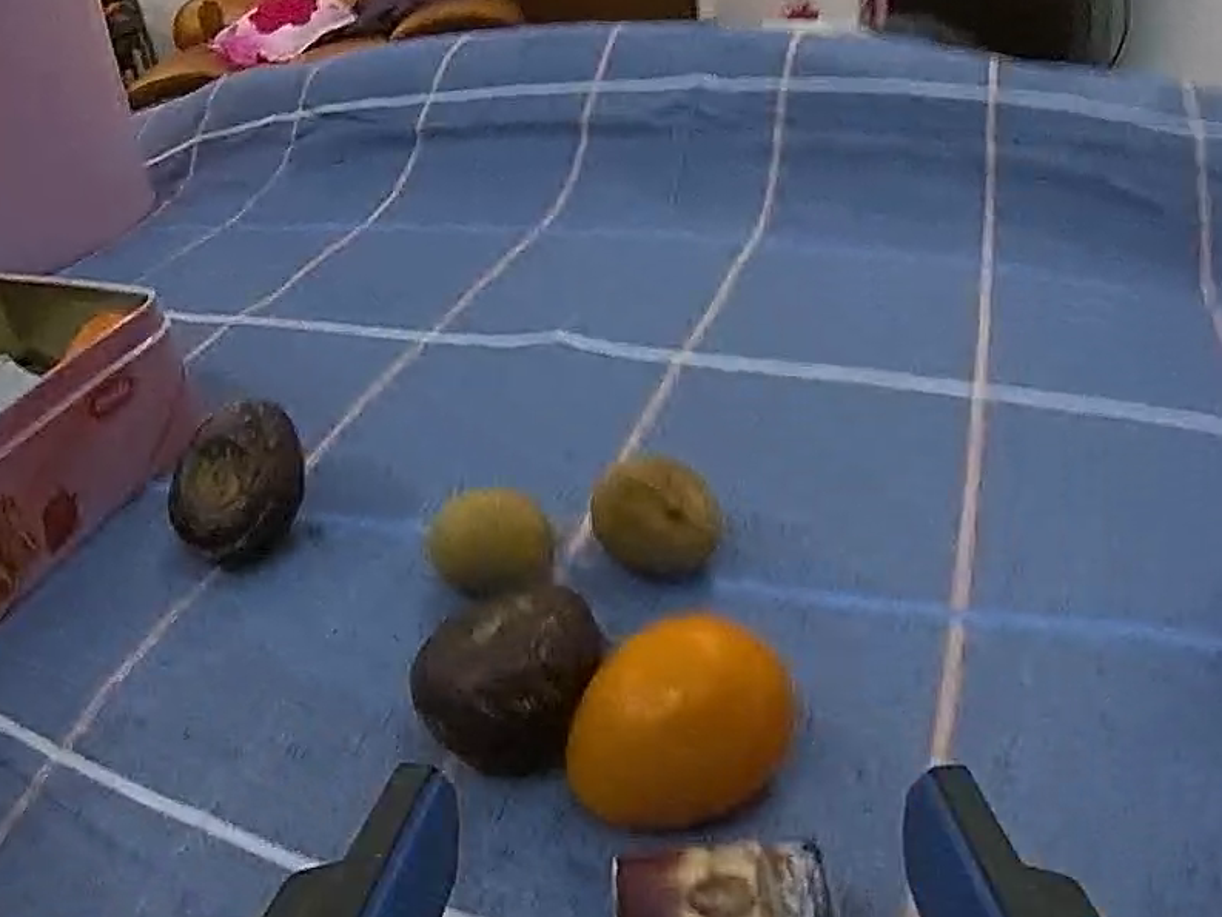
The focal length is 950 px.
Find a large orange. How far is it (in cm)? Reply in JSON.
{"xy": [684, 725], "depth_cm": 15.1}
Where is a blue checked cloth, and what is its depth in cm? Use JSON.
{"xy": [1062, 390], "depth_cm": 26.0}
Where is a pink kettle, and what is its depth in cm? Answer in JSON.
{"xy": [17, 113], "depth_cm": 37.6}
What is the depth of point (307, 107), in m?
0.45
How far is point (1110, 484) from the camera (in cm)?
22.6
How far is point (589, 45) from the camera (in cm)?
41.1
